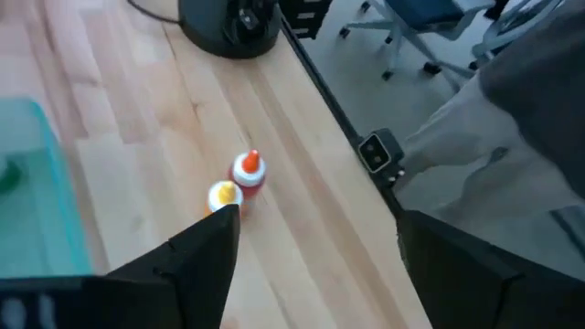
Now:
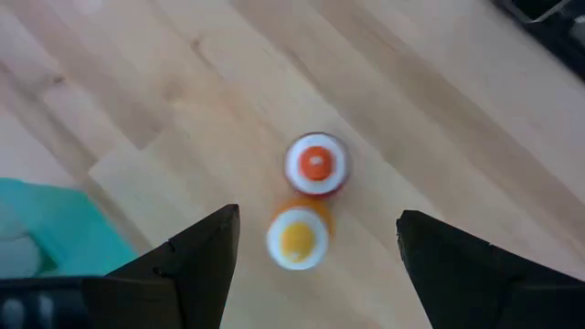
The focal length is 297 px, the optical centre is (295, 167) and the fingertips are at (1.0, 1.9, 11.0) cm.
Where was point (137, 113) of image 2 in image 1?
[137, 123]
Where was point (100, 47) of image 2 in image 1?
[135, 80]
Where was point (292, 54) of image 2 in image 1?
[249, 136]
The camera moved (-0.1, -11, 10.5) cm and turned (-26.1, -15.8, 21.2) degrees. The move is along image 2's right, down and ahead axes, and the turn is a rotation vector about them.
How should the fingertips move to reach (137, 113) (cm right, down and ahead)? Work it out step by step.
Match in image 1: (137, 123)
Lens distortion: small
Corrected for the turn = (137, 123) rotated by (26.1, 15.8, -21.2) degrees = (186, 33)
Shift in y = 33 − 113 = -80 px
Pixels from centre = 33 − 167 = -134 px
Depth = (focal length × move down − pixels from centre × move ahead) / shift = (297 × (-11) − (-134) × 10.5) / (-80) = (-3267 − (-1407)) / (-80) = -1860 / (-80) = 23.2 cm
Right of the camera = (x − centre x) × depth / focal length = (137 − 295) × 23.2 / 297 = -12.3 cm
Down from the camera = (y − centre y) × depth / focal length = (113 − 167) × 23.2 / 297 = -4.2 cm
Offset = (right, down, depth) − fingertips = (-12.3, -4.2, 23.2) − (1.0, 1.9, 11.0) = (-13.3, -6.1, 12.2) cm
Between the fingers? no
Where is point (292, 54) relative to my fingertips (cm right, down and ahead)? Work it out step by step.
Match in image 1: (249, 136)
Lens distortion: small
Corrected for the turn = (249, 136) rotated by (26.1, 15.8, -21.2) degrees = (293, -8)
Shift in y = -8 − 54 = -62 px
Pixels from centre = -8 − 167 = -175 px
Depth = (focal length × move down − pixels from centre × move ahead) / shift = (297 × (-11) − (-175) × 10.5) / (-62) = (-3267 − (-1837.5)) / (-62) = -1429.5 / (-62) = 23.1 cm
Right of the camera = (x − centre x) × depth / focal length = (292 − 295) × 23.1 / 297 = -0.2 cm
Down from the camera = (y − centre y) × depth / focal length = (54 − 167) × 23.1 / 297 = -8.8 cm
Offset = (right, down, depth) − fingertips = (-0.2, -8.8, 23.1) − (1.0, 1.9, 11.0) = (-1.2, -10.7, 12.1) cm
Between the fingers? no
